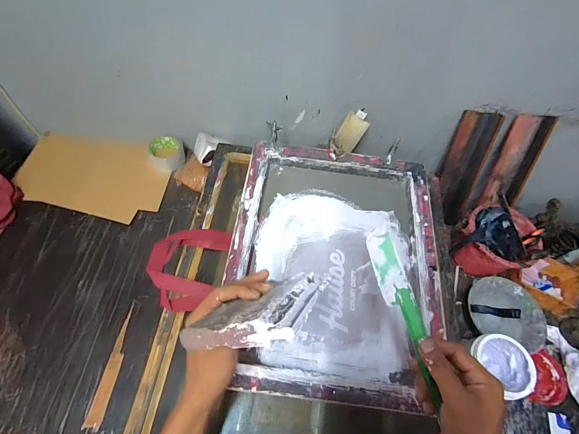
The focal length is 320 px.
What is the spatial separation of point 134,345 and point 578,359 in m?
0.907

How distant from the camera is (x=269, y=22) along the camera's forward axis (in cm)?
77.3

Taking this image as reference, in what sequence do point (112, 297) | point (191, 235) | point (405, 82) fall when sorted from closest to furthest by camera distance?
point (191, 235) → point (112, 297) → point (405, 82)

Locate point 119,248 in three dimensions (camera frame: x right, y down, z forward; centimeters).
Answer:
(-39.9, 7.3, 74.2)

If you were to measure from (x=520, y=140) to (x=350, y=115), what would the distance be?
1.248 ft

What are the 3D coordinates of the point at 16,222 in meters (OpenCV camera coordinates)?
(-0.648, 0.014, 0.751)

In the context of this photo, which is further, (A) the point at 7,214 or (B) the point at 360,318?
(A) the point at 7,214

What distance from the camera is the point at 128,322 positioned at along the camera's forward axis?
2.174 feet

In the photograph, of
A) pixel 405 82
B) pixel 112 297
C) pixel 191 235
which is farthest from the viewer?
pixel 405 82

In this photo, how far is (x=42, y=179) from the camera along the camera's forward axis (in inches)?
32.47

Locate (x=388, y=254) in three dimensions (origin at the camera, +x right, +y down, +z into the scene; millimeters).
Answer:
(111, 42, 355)

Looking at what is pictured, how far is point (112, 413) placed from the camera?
584 mm

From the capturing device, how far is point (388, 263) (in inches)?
13.93

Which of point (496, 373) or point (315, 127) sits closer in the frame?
point (496, 373)

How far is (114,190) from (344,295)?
638mm

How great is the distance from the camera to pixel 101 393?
597 millimetres

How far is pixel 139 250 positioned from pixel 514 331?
0.849 meters

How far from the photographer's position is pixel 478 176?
2.546ft

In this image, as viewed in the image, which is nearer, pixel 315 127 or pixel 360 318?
pixel 360 318

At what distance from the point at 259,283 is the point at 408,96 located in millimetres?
640

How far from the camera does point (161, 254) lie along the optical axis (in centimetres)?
59.1

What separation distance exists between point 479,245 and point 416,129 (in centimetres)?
32.4

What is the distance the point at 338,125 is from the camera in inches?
30.44
